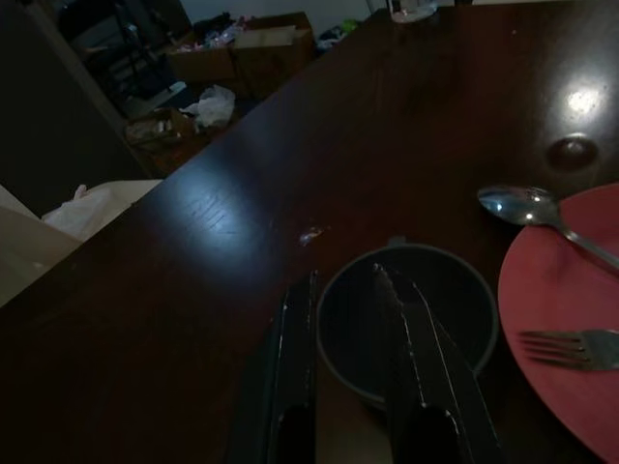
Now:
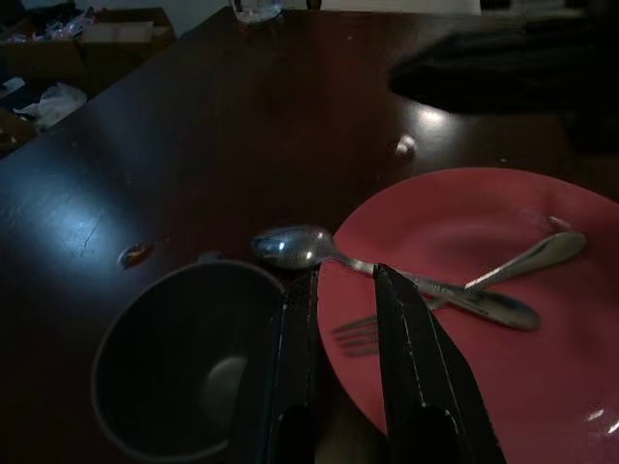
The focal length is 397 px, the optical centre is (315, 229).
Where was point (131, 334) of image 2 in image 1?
[336, 307]
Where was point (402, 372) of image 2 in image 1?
on the gripper
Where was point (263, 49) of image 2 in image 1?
[418, 49]
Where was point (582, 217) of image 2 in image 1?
out of view
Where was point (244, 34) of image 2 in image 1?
[397, 34]
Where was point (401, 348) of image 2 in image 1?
on the gripper
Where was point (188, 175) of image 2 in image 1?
[353, 171]
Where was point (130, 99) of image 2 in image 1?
[294, 100]
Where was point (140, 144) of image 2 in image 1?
[307, 142]
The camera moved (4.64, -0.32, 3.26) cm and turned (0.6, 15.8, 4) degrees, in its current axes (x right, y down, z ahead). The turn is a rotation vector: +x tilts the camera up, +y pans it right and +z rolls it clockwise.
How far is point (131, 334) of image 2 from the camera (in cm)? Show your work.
In image 1: (336, 307)
Lens distortion: small
Without the rotation = (336, 307) rotated by (-0.6, -15.8, -4) degrees = (231, 315)
Disparity in x = 231 - 131 = 100 px
Pixels from centre = 231 - 315 = -84 px
Depth = (focal length · move right - pixels from centre · move ahead) / disparity = (397 · 4.64 - (-84) · 3.26) / 100 = (1842.08 - (-273.84)) / 100 = 2115.92 / 100 = 21.2 cm
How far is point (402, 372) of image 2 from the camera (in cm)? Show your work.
In image 1: it moves with the camera, so can't triangulate
Depth ≈ 7.4 cm
